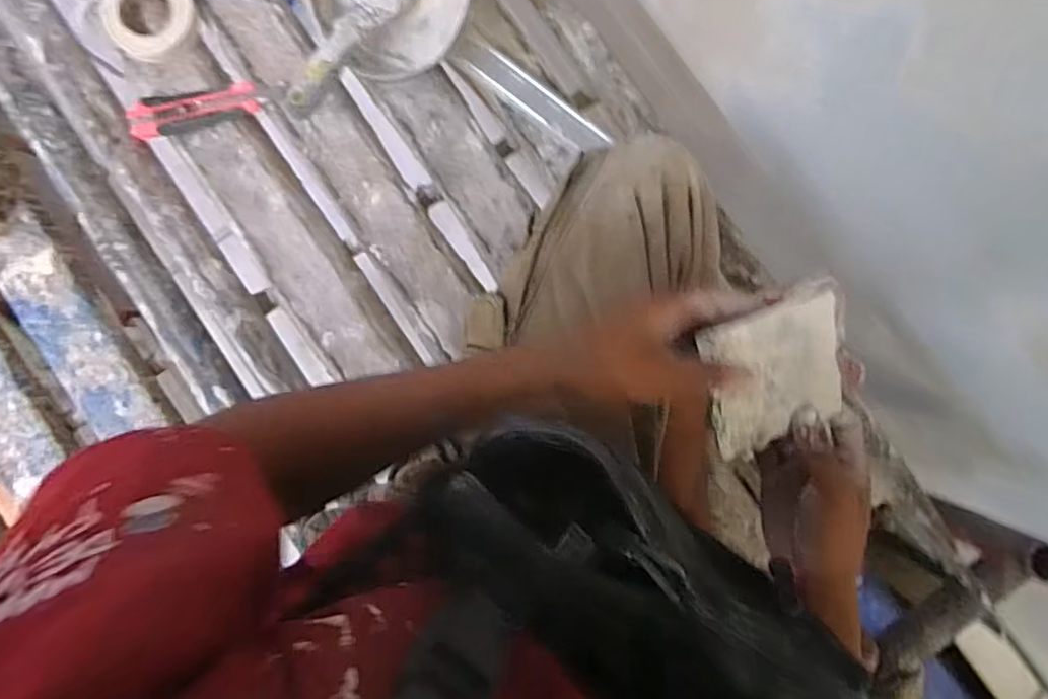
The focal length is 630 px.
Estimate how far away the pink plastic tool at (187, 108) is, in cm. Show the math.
Edges: (127, 125), (266, 97)
Physical size across the view ≈ 14.3 cm
Size in pixels = √((266 - 127)² + (125 - 97)²) = 142 px
Distance from the camera = focal length × physical size / size in pixels = 630 × 14.3 / 142 = 63.4 cm
